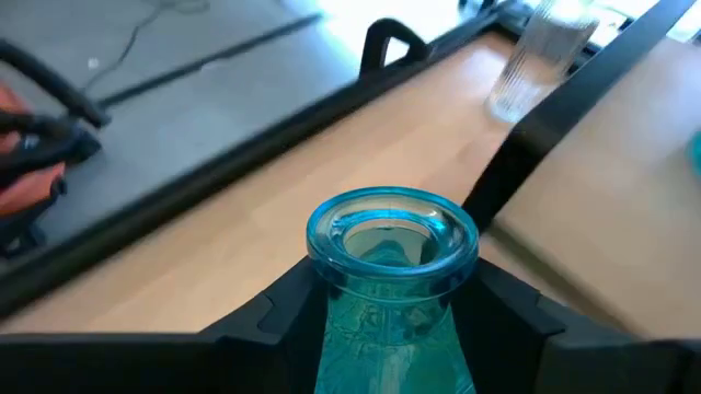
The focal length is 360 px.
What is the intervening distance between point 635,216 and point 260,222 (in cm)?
22.1

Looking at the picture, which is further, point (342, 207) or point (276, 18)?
point (276, 18)

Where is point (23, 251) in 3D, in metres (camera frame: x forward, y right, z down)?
(0.956, -0.900, 0.138)

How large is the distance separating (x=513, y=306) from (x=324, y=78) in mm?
1683

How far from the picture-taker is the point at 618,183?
0.412ft

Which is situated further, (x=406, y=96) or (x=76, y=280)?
(x=406, y=96)

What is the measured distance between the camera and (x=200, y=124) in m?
1.387

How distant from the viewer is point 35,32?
1.581 meters

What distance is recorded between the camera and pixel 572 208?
0.383 ft

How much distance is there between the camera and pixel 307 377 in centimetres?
7.8

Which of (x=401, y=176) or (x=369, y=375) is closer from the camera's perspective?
(x=369, y=375)

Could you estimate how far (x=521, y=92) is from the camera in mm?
342

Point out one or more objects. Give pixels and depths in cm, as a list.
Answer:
- teal vase (391, 236): 10.5 cm

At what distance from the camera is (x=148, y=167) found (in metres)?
1.241

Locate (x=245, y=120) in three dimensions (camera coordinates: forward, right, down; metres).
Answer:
(1.424, -0.434, -0.321)

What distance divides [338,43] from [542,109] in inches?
74.31

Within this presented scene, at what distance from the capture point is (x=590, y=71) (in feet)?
0.356

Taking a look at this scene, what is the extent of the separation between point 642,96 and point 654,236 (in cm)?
8.2
